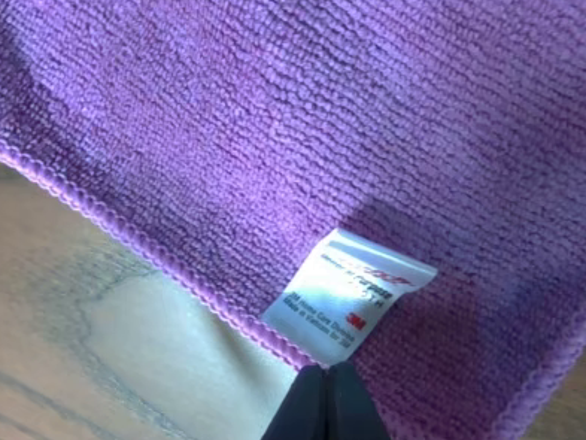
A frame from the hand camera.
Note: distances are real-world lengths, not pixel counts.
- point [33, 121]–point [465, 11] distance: 0.100 m.
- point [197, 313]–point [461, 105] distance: 0.080 m.
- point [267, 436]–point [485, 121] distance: 0.068 m.
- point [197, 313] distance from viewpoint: 0.124 m.
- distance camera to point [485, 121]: 0.091 m.
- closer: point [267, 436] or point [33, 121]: Point [267, 436].
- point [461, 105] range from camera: 0.092 m.
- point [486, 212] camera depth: 0.095 m.
